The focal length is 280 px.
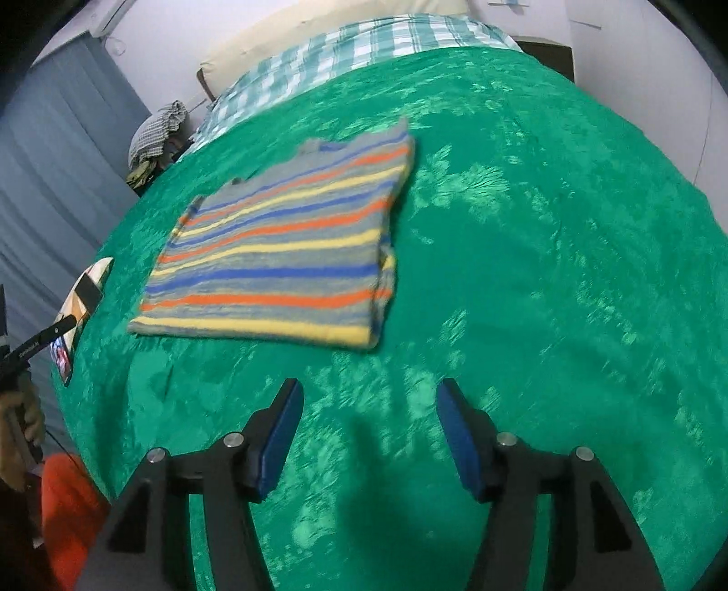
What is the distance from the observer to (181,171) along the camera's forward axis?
0.78 metres

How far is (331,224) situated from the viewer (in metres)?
0.23

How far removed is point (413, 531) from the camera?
109mm

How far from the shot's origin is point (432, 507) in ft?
0.37

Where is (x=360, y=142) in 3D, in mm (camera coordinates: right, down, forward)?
(-3, -205, 295)

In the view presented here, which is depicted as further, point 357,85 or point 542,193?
point 357,85

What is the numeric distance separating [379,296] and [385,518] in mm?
137

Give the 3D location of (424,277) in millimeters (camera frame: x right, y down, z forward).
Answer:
(40, -22, 180)

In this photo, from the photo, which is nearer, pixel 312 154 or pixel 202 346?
pixel 202 346

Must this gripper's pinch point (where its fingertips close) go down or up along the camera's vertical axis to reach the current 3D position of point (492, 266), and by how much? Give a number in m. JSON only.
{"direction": "up", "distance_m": 0.065}

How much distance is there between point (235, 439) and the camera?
0.237 ft

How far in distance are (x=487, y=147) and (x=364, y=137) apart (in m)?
0.16

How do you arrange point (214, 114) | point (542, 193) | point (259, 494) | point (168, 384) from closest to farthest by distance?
point (259, 494) < point (542, 193) < point (168, 384) < point (214, 114)

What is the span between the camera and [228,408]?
7.20 inches

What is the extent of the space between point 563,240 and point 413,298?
0.375 ft

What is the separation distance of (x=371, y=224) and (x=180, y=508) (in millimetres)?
212

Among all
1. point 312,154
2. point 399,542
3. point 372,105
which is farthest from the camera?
point 372,105

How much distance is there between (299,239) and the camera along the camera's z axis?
0.24 meters

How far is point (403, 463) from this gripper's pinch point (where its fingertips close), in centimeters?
4.9

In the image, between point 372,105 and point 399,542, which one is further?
point 372,105

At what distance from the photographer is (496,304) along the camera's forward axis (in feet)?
0.50

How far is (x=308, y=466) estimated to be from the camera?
0.475ft

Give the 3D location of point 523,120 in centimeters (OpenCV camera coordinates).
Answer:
(18.3, -21.8, 22.3)

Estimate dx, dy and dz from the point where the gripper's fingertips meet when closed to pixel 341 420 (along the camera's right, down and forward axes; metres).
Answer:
(-0.014, 0.027, 0.024)

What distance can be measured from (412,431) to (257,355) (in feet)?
0.41

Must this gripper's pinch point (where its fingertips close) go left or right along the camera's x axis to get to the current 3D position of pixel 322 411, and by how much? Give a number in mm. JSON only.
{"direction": "left", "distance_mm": 25}

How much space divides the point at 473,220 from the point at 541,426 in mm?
145
